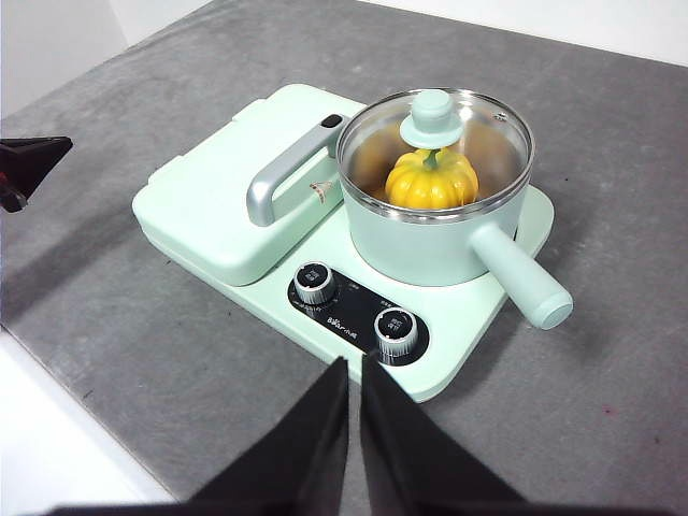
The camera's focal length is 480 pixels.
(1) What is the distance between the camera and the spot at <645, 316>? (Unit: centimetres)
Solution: roughly 43.5cm
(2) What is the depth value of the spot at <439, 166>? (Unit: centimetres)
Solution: roughly 42.9cm
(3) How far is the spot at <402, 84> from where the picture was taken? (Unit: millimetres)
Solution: roughly 723mm
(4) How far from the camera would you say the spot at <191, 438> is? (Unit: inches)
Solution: roughly 16.1in
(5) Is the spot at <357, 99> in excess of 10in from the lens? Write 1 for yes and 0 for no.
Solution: 1
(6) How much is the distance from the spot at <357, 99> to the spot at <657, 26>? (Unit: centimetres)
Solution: roughly 42.0cm
